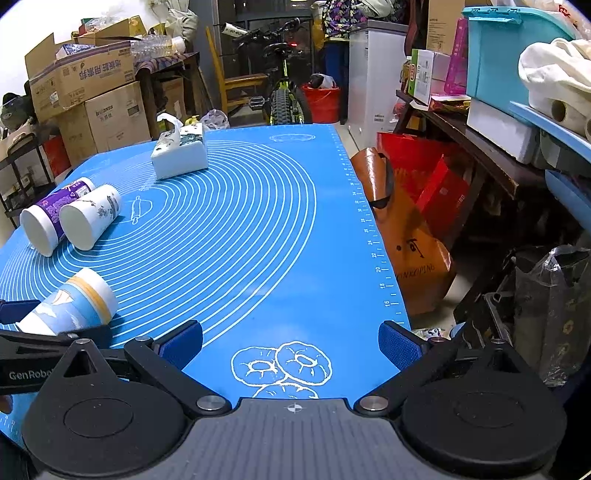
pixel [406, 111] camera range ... 0.99 m
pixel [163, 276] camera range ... 0.25 m
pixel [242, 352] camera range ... 0.19 m
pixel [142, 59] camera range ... 0.95 m
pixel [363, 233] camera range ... 0.28 m
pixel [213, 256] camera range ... 0.26 m
